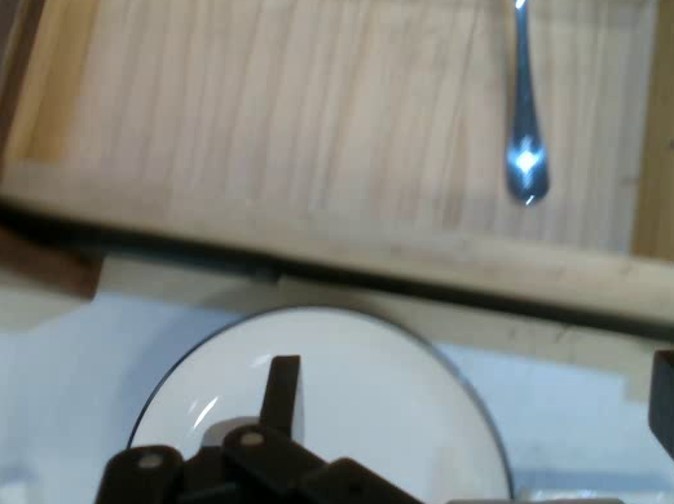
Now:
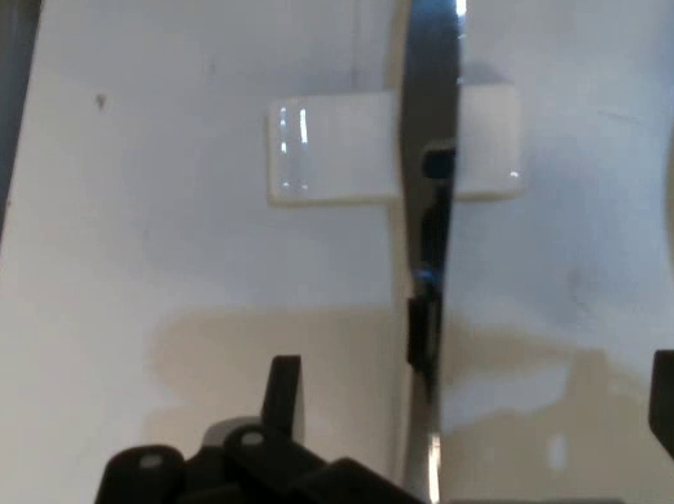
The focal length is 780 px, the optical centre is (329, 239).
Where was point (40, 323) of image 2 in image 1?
out of view
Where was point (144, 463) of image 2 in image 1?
on the gripper
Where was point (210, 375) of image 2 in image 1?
out of view
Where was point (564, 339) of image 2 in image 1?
out of view
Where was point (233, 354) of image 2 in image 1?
out of view
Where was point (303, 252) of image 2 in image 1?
out of view
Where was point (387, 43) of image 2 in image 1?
out of view
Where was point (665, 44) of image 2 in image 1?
[113, 451]
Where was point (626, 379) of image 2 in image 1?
out of view
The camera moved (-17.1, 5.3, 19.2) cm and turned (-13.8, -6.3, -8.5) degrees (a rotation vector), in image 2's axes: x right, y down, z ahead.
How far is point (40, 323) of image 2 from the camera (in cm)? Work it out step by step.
Same point in image 1: out of view, so can't triangulate
Estimated depth ≈ 26.2 cm
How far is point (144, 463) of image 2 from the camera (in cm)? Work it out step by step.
Same point in image 1: it moves with the camera, so can't triangulate
Estimated depth ≈ 12.0 cm
